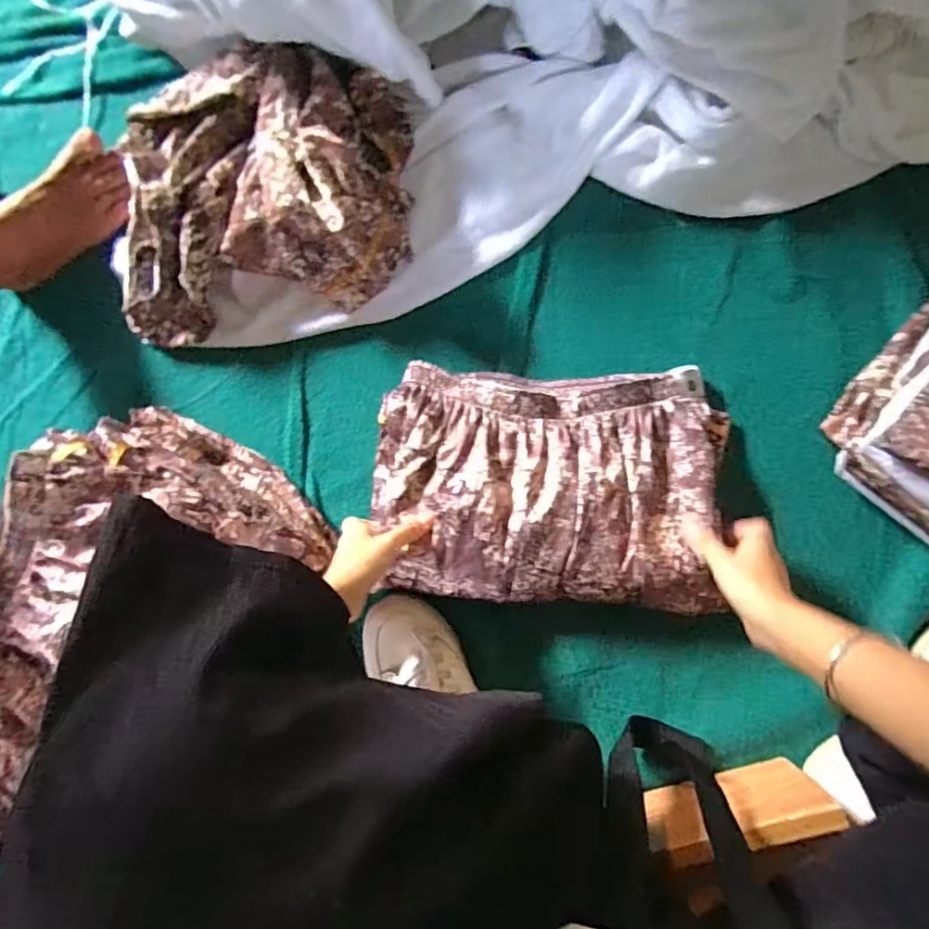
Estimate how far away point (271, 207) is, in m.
0.562
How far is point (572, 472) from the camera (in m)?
0.550
